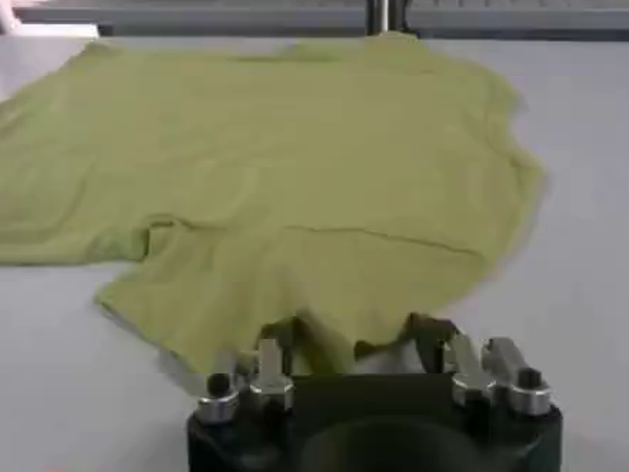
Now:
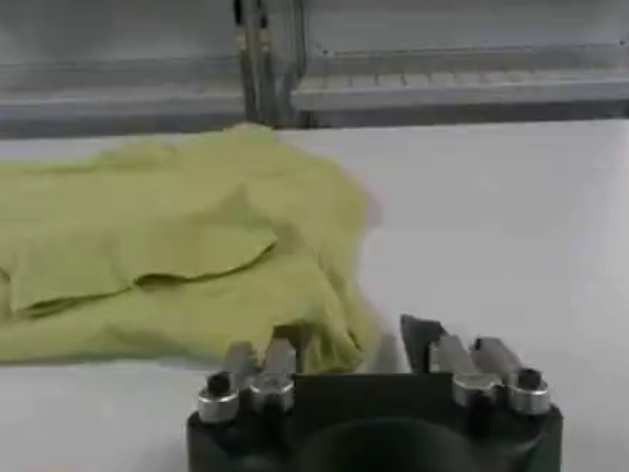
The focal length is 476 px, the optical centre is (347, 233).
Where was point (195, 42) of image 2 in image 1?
out of view
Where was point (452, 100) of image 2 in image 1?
[564, 24]
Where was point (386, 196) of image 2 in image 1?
[526, 95]
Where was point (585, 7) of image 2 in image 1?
out of view
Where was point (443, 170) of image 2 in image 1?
[573, 79]
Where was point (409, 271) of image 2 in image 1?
[552, 145]
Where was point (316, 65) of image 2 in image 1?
out of view
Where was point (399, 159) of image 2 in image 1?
[532, 68]
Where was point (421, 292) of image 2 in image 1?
[563, 158]
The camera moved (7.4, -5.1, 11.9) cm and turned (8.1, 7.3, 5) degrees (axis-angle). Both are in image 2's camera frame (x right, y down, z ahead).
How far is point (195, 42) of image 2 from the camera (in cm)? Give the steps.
Same point in image 1: out of view, so can't triangulate
Depth: about 128.1 cm
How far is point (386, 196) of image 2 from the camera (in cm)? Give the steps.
Same point in image 1: (526, 95)
Lens distortion: small
Without the rotation = (526, 95) rotated by (-8.1, -7.3, -5) degrees = (446, 158)
Disparity in x = 446 - 386 = 60 px
Pixels from centre = 446 - 347 = 99 px
Depth = (focal length * move right - pixels from centre * move ahead) / disparity = (476 * 7.4 - 99 * 11.9) / 60 = (3522.4 - 1178.1) / 60 = 2344.3 / 60 = 39.1 cm
